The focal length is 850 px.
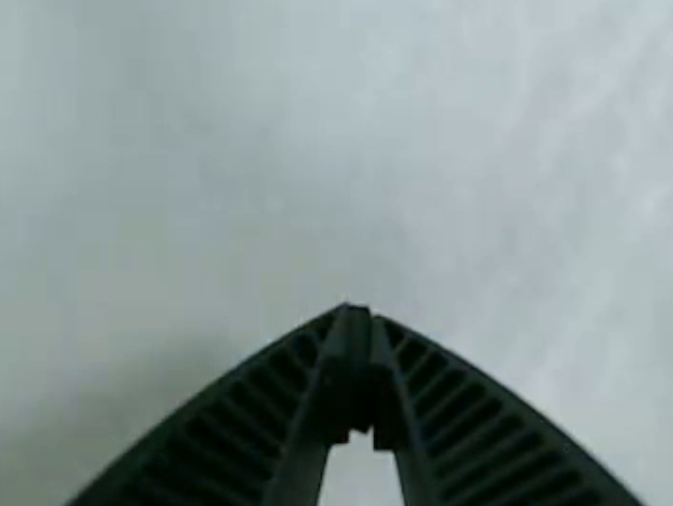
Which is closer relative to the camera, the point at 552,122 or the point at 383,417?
the point at 383,417

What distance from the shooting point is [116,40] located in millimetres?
176

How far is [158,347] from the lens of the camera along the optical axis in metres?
0.163

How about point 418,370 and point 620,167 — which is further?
point 620,167

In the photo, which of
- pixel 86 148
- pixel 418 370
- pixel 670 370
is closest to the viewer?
pixel 418 370

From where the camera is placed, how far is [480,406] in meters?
0.105

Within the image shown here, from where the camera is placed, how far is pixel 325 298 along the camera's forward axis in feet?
0.522

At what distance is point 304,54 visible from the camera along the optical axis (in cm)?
16.9

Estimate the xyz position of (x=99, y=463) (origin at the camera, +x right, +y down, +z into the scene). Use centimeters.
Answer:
(-4.2, 3.8, 16.1)

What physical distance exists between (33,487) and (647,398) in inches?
4.34

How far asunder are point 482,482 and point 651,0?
4.25 inches

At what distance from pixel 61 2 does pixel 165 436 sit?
112 millimetres

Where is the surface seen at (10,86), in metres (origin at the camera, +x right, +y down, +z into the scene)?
(-0.065, -0.034, 0.178)

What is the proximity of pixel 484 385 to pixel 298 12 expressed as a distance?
0.093 metres

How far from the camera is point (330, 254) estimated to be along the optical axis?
16.0cm

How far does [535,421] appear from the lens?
101 millimetres

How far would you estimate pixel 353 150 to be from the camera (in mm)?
163

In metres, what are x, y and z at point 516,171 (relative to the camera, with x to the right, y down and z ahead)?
(0.034, -0.015, 0.157)

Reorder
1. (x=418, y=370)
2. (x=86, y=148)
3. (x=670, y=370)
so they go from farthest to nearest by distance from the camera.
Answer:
1. (x=86, y=148)
2. (x=670, y=370)
3. (x=418, y=370)

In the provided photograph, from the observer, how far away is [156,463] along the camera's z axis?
0.098m

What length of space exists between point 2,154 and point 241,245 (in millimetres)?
52

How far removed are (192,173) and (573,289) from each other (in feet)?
0.248

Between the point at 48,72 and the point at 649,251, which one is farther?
the point at 48,72
